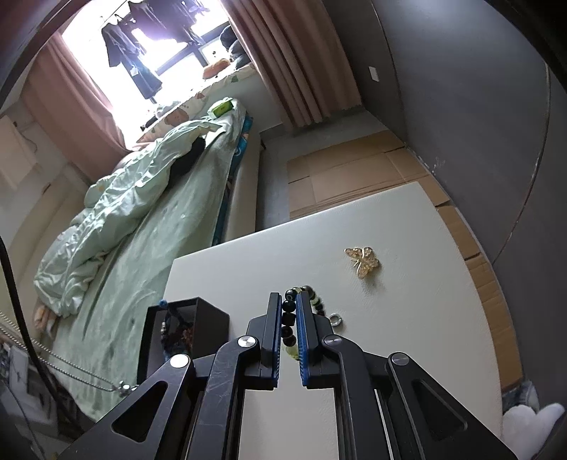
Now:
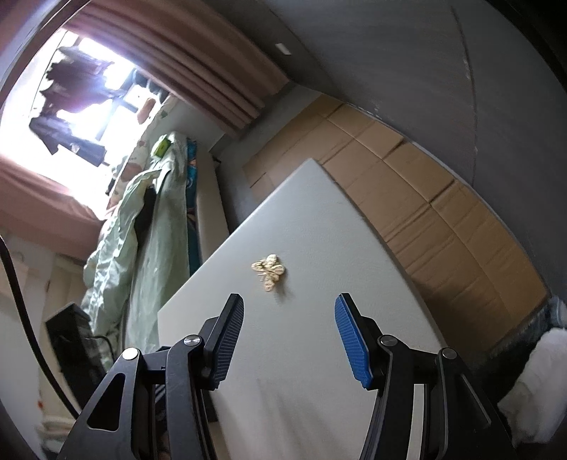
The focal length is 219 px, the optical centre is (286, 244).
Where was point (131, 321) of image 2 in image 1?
[127, 257]
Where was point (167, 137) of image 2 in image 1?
[231, 101]
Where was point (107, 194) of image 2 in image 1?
[142, 128]
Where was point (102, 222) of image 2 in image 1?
[127, 151]
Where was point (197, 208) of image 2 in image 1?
[237, 179]
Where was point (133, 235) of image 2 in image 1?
[167, 174]
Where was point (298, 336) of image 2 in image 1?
[380, 328]
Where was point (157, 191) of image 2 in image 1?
[206, 144]
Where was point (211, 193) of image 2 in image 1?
[251, 171]
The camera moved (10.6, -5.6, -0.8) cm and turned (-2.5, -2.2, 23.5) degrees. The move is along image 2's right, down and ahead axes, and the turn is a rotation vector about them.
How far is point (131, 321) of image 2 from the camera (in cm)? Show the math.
Match in image 1: (127, 257)
Lens distortion: too large to triangulate
Estimated depth ≈ 53.8 cm
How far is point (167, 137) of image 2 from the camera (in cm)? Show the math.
Match in image 1: (231, 101)
Lens distortion: too large to triangulate
Estimated depth ≈ 103.1 cm
